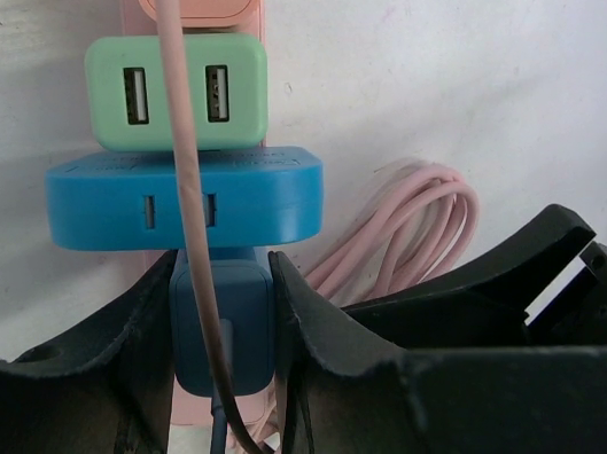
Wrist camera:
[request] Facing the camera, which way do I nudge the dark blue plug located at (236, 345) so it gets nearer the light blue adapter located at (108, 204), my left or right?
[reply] right
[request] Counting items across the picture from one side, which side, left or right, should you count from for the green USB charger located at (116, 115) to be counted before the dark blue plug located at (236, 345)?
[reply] left
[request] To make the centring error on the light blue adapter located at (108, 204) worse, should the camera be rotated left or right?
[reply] right
